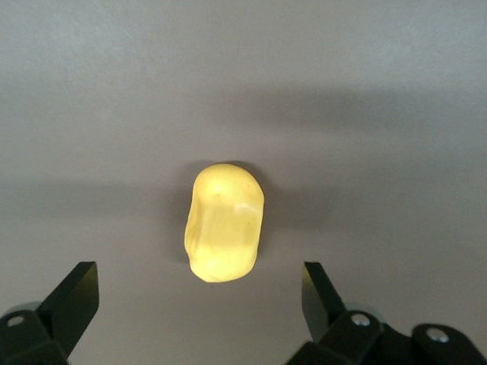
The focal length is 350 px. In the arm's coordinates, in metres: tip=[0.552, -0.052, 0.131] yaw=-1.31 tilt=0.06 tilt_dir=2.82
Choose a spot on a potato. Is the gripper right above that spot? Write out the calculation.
Potato: pixel (224, 222)
Spot straight below the gripper: (210, 234)
Error right in the picture: about 0.009 m
Error up in the picture: about 0.008 m
Picture right, in the arm's axes = (cos(yaw), sin(yaw)) = (cos(-1.31), sin(-1.31)) = (0.258, -0.966)
Picture up, in the arm's axes = (-sin(yaw), cos(yaw)) = (0.966, 0.258)
Move = error right * picture right + error up * picture up = 0.009 * (0.258, -0.966) + 0.008 * (0.966, 0.258) = (0.010, -0.007) m
New position = tip + move = (0.552, -0.052) + (0.010, -0.007) = (0.562, -0.059) m
Distance to move = sqrt(0.010^2 + (-0.007)^2) = 0.012 m
Lined up (within 0.02 m)? 0.012 < 0.02, so yes
